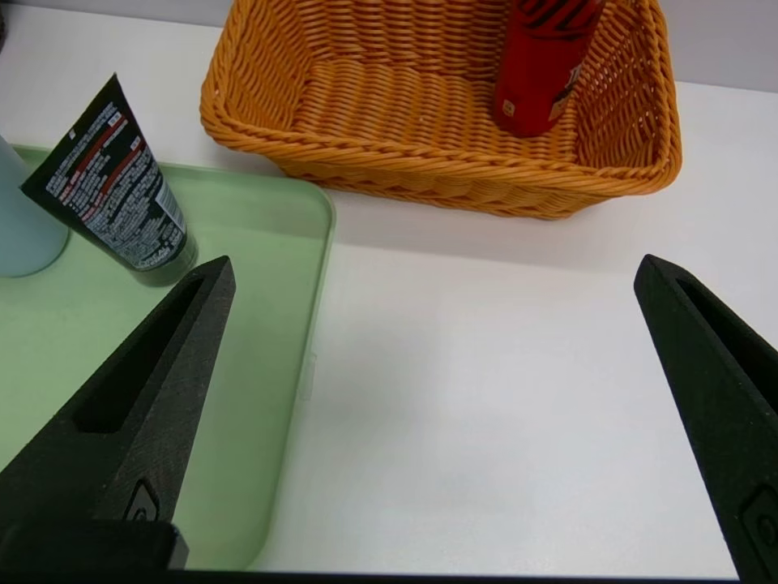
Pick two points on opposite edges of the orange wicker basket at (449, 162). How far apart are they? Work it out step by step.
Physical size ~ 29.8 cm
Edges: (199, 109), (677, 109)
Size in the image = 677 - 199 = 478 px
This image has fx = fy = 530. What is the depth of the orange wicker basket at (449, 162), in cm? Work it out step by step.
Depth = focal length * physical size / size in the image = 530 * 29.8 / 478 = 33.0 cm
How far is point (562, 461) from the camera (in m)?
0.321
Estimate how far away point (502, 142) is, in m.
0.415
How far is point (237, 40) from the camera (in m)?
0.347
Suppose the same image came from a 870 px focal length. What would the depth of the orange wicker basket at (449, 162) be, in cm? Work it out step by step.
Depth = focal length * physical size / size in the image = 870 * 29.8 / 478 = 54.2 cm
